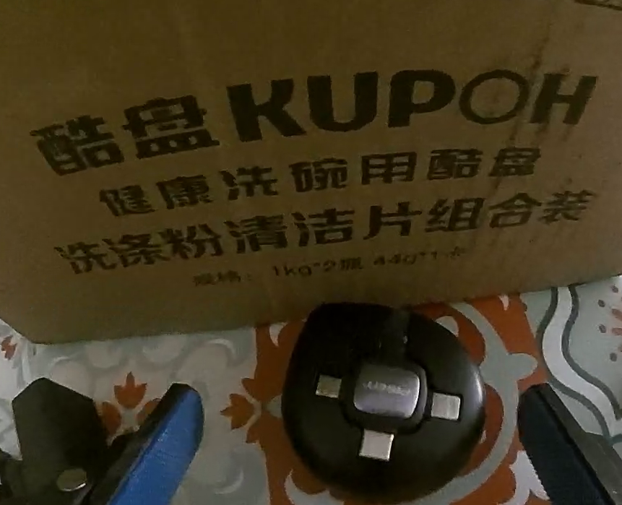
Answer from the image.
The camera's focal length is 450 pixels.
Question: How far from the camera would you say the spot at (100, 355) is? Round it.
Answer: 0.15m

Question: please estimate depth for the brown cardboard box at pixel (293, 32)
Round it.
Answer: 0.06m

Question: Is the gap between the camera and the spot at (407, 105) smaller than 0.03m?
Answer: No

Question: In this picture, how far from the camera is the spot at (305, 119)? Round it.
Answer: 0.07m

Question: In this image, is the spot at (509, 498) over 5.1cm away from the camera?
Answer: Yes

